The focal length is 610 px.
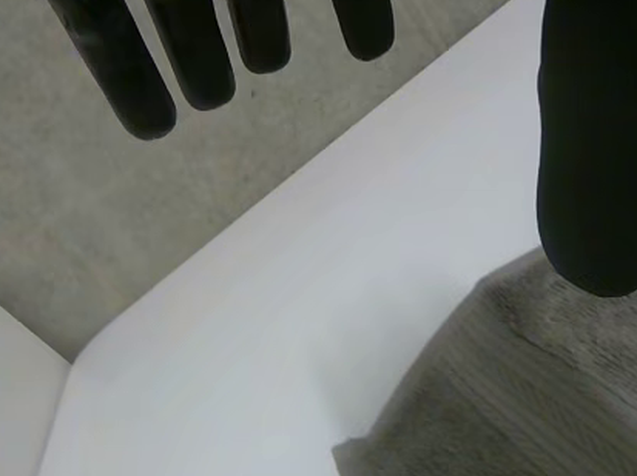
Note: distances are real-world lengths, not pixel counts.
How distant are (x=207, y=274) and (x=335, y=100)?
0.241 meters

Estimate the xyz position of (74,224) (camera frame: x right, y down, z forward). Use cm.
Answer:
(-26.4, -1.6, 67.1)

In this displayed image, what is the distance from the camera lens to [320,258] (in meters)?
0.512

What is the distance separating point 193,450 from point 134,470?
0.188ft

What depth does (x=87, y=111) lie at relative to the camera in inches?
24.94

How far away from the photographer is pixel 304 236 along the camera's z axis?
562mm

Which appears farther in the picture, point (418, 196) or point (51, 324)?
point (51, 324)

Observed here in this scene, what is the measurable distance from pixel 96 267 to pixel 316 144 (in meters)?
0.283

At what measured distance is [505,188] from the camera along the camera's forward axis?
0.415 metres

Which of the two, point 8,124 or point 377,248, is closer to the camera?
point 377,248

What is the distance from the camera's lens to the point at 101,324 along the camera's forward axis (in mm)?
712

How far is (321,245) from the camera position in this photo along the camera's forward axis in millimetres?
527

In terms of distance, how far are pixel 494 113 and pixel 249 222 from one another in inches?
11.72

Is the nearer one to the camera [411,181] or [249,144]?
[411,181]

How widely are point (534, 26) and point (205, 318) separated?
425 mm

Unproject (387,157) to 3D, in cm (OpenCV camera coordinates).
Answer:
(6.6, -7.7, 57.2)

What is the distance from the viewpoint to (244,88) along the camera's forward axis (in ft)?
2.161

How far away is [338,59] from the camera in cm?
66.9

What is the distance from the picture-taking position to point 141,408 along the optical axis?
51.0cm

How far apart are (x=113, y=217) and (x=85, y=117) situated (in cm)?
11.2

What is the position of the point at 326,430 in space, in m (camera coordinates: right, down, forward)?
(0.005, 0.111, 0.355)
